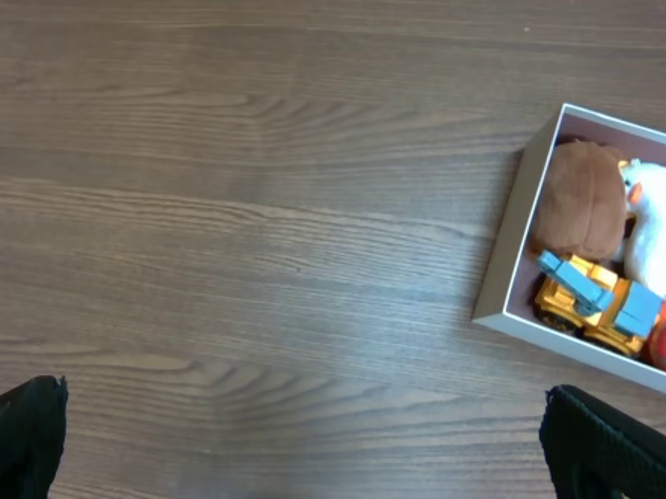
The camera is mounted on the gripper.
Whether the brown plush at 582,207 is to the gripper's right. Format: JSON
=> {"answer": true}
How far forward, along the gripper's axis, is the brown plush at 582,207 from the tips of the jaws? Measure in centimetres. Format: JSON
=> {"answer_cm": 29.4}
